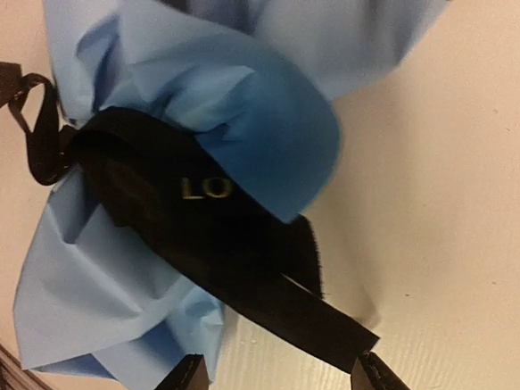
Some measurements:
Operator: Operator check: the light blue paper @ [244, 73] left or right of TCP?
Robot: I'd say left.
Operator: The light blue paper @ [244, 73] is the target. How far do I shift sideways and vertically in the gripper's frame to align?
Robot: Move the gripper 0.014 m to the left and 0.087 m up.
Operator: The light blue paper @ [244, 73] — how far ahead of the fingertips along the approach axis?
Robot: Something like 0.052 m.
